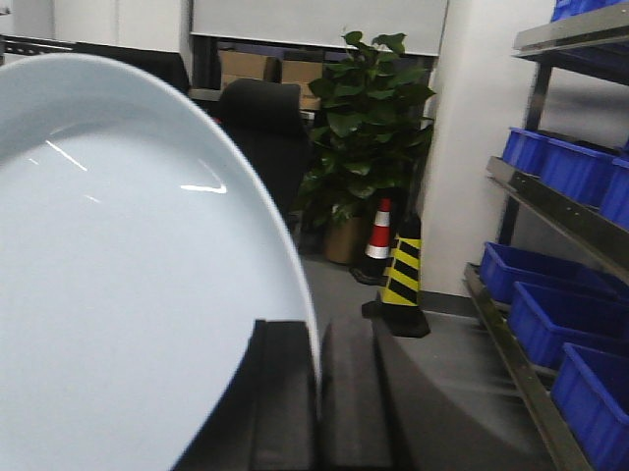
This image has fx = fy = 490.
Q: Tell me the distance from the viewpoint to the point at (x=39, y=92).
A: Approximately 16.3 centimeters
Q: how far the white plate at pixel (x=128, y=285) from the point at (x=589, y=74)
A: Approximately 216.7 centimeters
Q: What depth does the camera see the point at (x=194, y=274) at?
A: Approximately 15.4 centimeters
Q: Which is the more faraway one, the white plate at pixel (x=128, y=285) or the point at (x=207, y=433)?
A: The white plate at pixel (x=128, y=285)
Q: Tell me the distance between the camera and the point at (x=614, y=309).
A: Approximately 174.3 centimeters
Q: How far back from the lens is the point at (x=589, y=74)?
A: Approximately 191.5 centimeters
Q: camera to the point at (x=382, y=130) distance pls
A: Approximately 263.0 centimeters
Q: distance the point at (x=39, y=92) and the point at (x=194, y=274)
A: Approximately 8.0 centimeters
